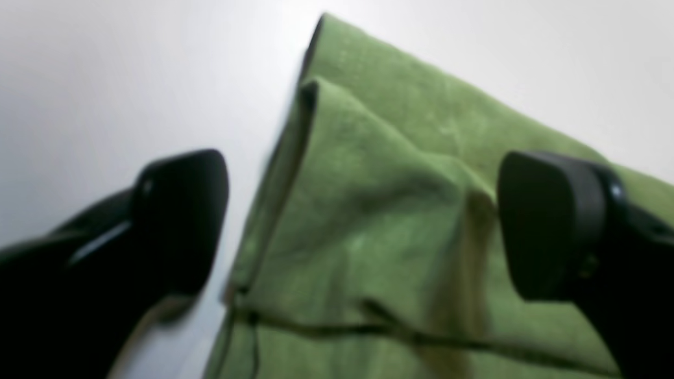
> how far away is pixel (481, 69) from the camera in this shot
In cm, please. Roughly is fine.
15
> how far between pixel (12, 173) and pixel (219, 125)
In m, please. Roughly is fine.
0.06
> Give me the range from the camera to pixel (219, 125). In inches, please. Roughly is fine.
5
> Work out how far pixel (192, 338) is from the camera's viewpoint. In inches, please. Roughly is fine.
4
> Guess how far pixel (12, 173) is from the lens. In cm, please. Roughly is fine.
10
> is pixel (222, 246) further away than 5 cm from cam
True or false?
True.
